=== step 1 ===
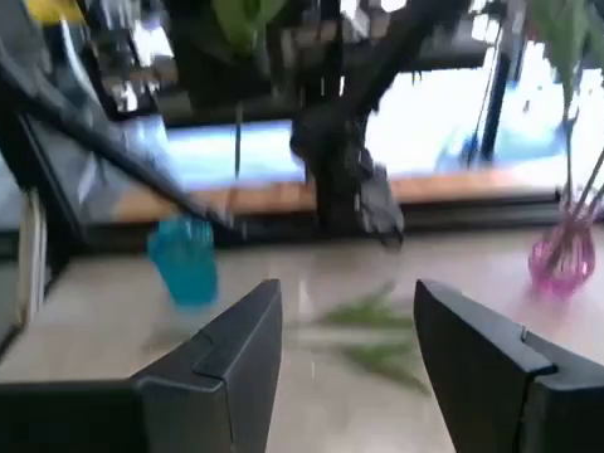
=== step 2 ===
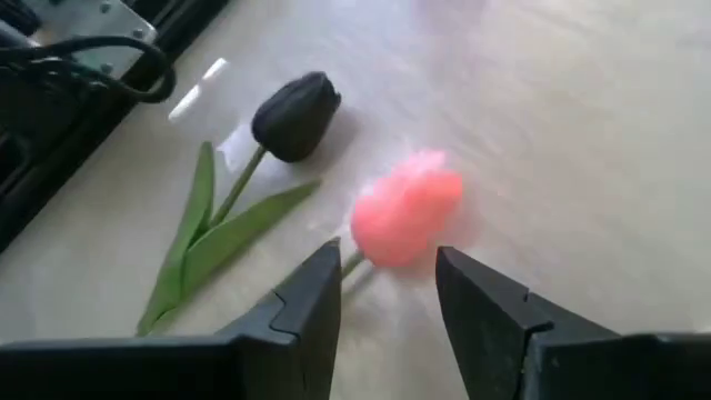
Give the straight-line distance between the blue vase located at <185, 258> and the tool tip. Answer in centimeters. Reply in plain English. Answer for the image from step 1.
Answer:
Close to 35.0 cm.
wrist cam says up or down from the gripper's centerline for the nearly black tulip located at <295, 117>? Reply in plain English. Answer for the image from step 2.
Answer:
The gripper should go up.
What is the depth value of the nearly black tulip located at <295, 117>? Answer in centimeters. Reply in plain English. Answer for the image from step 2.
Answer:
About 16.1 cm.
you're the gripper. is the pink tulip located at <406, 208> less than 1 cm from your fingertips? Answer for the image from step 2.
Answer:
No.
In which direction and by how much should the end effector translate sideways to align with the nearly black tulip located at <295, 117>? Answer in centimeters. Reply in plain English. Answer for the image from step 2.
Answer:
For the nearly black tulip located at <295, 117>: 4.0 cm left.
